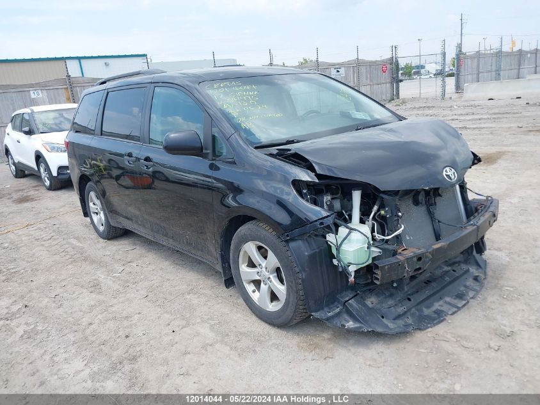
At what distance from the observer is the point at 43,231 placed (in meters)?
6.62

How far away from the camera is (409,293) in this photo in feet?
10.7

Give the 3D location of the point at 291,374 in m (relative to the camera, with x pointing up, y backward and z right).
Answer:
(-1.14, -2.88, 0.14)

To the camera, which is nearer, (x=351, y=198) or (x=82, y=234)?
(x=351, y=198)

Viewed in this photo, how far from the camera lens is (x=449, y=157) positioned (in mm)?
3241

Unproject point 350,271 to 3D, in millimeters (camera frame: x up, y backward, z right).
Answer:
(-461, -2910, 540)

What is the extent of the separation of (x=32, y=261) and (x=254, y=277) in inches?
137

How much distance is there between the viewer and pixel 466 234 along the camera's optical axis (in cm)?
323

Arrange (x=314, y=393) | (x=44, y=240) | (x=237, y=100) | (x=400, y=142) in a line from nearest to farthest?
(x=314, y=393)
(x=400, y=142)
(x=237, y=100)
(x=44, y=240)

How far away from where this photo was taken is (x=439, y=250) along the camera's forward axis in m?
3.03

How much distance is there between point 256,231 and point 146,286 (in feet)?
5.76

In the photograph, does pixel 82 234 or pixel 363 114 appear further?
pixel 82 234

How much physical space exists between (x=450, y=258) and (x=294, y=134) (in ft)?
5.24

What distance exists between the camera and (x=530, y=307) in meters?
3.36

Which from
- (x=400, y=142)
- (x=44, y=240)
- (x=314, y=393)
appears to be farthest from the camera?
(x=44, y=240)

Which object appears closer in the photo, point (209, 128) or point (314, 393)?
point (314, 393)

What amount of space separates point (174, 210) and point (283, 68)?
183 centimetres

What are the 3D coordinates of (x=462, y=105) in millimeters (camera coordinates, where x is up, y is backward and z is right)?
(4136, -18666, 8259)

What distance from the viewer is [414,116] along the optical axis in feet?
53.0

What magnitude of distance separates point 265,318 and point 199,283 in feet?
3.74

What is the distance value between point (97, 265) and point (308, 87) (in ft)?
10.3

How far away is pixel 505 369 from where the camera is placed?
2727 millimetres

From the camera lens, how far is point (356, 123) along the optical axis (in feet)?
13.1
